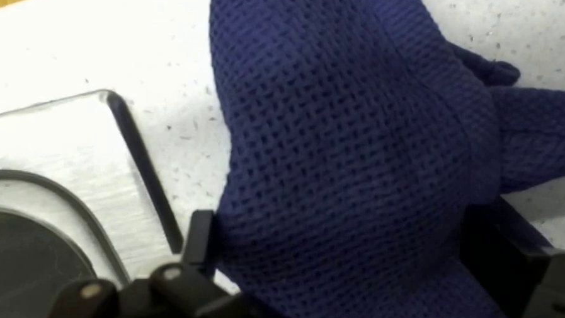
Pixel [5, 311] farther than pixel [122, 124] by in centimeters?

16.9

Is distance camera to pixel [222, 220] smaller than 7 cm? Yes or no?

No.

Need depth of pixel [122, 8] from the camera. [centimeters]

18.8

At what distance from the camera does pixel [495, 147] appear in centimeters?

17.5

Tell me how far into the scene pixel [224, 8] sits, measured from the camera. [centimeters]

16.2

